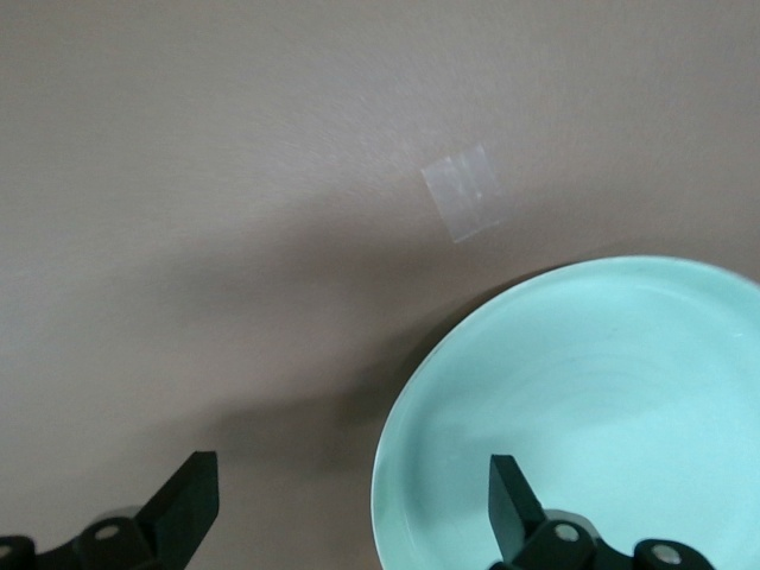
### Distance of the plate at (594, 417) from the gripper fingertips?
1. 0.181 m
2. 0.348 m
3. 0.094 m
3

